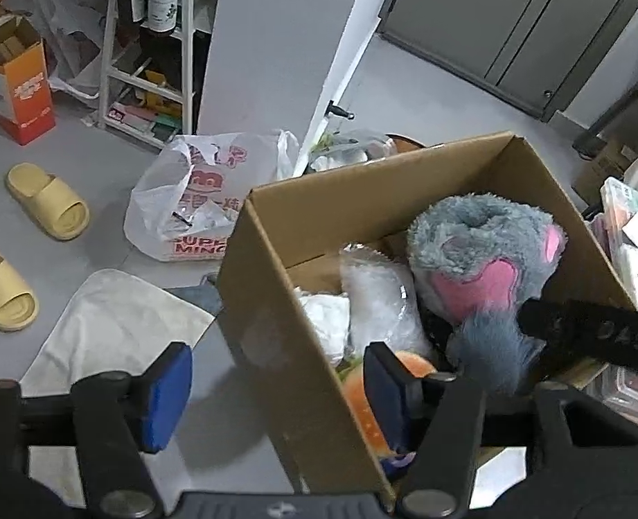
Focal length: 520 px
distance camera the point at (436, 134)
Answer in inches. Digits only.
61.6
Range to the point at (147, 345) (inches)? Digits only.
36.8
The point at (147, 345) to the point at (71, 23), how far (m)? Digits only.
0.747
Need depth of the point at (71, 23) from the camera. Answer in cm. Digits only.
98.9
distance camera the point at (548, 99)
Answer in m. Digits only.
1.726
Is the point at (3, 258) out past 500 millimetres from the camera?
yes
